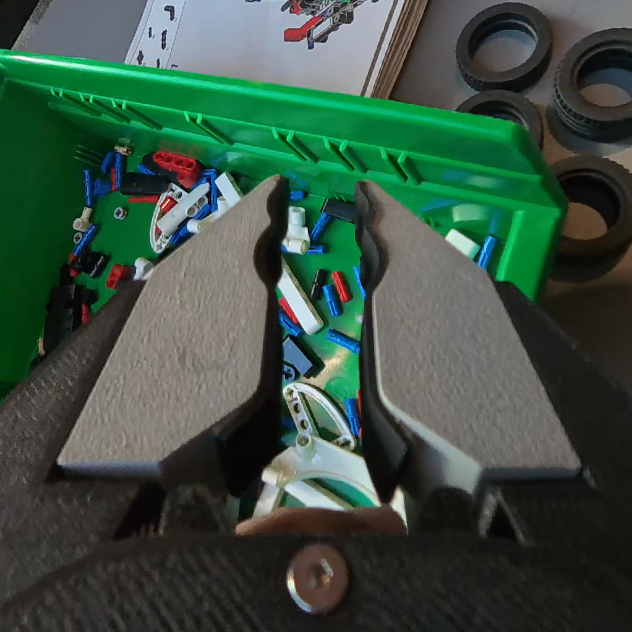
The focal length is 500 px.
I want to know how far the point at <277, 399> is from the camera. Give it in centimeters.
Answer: 8.2 centimeters
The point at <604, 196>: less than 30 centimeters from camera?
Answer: yep
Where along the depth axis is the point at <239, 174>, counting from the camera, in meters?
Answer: 0.275 meters
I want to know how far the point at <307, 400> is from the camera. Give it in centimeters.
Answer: 25.4 centimeters
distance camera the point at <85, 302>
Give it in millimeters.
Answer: 315 millimeters
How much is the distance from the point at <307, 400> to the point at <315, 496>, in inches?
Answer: 1.6 inches
